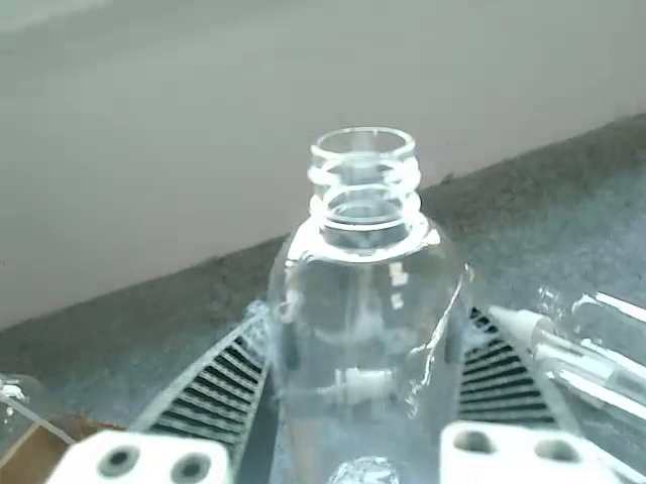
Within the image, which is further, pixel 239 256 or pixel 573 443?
pixel 239 256

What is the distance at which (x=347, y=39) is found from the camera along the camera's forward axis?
1.281 feet

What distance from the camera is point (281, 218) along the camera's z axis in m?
0.460

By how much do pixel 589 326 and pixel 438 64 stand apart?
0.854 ft

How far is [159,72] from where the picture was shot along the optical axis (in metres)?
0.366

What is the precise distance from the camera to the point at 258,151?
1.380 ft

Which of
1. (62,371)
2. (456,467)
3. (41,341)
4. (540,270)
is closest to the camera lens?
(456,467)

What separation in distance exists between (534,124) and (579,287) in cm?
22.3

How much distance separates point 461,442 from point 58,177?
0.406 meters

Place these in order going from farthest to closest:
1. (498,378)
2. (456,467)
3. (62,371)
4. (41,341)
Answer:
1. (41,341)
2. (62,371)
3. (498,378)
4. (456,467)

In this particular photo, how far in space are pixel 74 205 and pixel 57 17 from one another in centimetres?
15.4

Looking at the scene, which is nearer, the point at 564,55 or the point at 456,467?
the point at 456,467

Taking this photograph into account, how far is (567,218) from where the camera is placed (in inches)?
15.33

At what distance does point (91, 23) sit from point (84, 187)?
13.3 cm

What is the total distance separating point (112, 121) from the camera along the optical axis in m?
0.376

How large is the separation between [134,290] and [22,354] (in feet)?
0.353

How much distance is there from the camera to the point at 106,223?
418 mm

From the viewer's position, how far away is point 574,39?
44.2 centimetres

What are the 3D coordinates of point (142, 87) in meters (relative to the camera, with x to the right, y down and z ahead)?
(-0.144, -0.124, 0.369)

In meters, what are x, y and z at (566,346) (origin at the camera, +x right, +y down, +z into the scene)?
(0.143, 0.061, 0.267)

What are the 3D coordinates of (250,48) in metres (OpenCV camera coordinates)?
(-0.058, -0.158, 0.375)

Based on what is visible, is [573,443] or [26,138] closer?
[573,443]

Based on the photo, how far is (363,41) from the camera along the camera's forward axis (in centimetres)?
39.5
